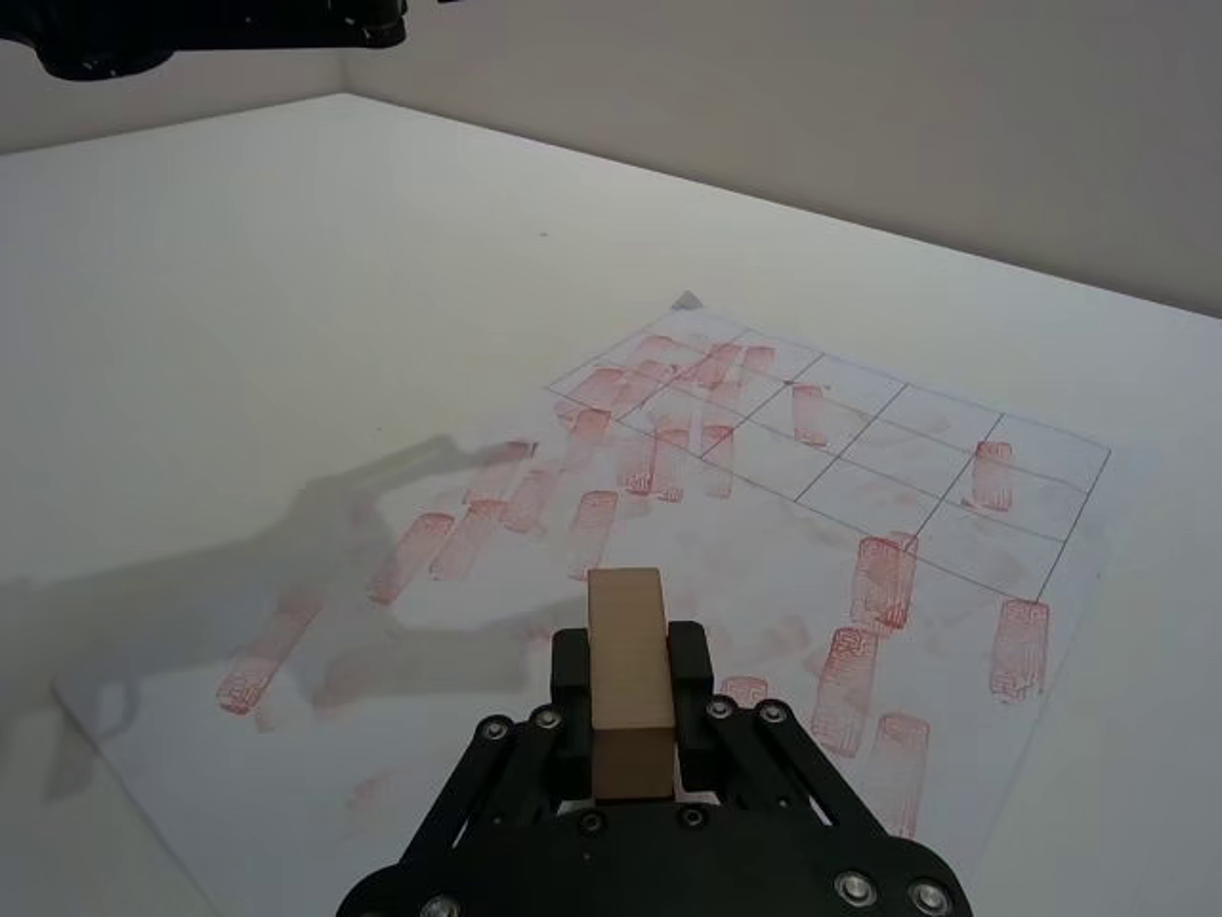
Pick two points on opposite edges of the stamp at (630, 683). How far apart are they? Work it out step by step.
Actual size: about 1.7 cm
Edges: (590, 685), (671, 683)
Size in the image = sqrt((671 - 590)^2 + (685 - 683)^2) = 81 px
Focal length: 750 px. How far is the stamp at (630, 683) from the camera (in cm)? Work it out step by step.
Distance from the camera = focal length * actual size / size in the image = 750 * 1.7 / 81 = 15.7 cm
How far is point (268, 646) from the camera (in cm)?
21.0
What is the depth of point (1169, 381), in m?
0.305
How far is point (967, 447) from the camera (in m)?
0.278
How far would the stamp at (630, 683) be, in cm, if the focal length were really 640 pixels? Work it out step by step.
Distance from the camera = focal length * actual size / size in the image = 640 * 1.7 / 81 = 13.4 cm
